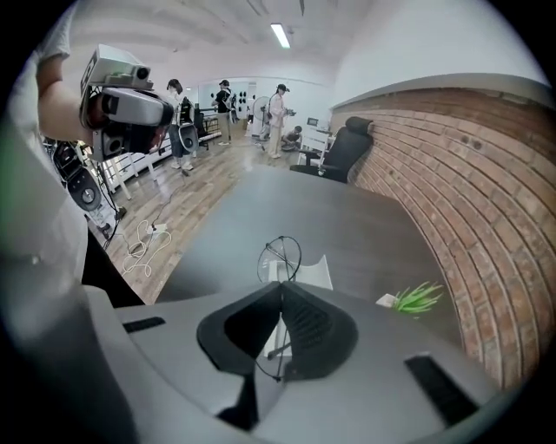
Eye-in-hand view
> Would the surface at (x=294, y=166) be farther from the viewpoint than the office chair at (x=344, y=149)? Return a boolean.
True
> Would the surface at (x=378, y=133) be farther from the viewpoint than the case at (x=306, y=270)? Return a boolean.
True
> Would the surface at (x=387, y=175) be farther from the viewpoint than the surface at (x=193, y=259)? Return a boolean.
True
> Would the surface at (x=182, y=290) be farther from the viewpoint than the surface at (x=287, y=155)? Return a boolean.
False
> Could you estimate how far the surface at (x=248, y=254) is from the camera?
26.9 cm
